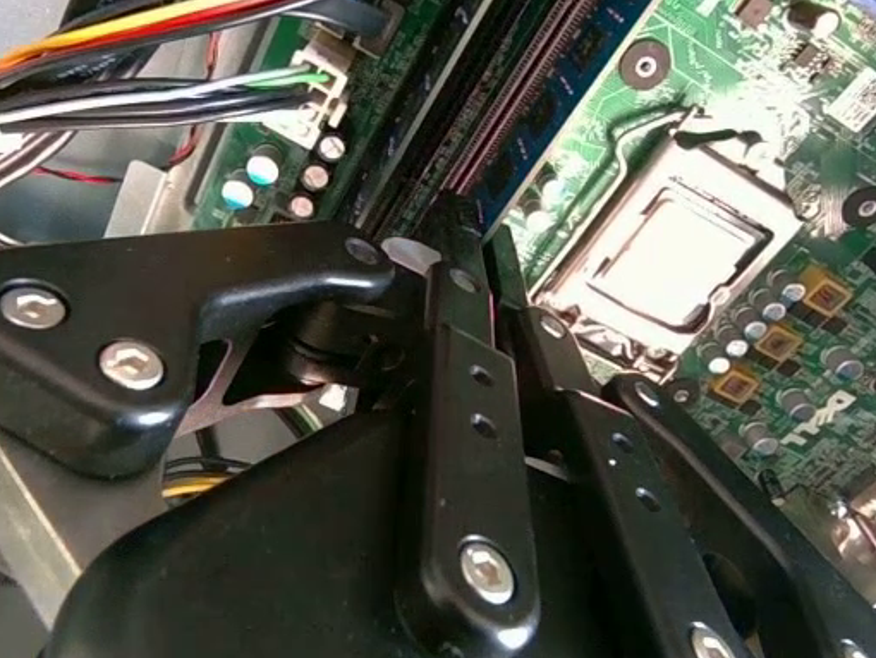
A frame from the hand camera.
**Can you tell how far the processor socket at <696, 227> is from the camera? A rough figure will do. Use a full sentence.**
The estimated depth of the processor socket at <696, 227> from the camera is 18 centimeters.

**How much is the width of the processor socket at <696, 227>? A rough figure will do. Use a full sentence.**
The estimated width of the processor socket at <696, 227> is 6 centimeters.

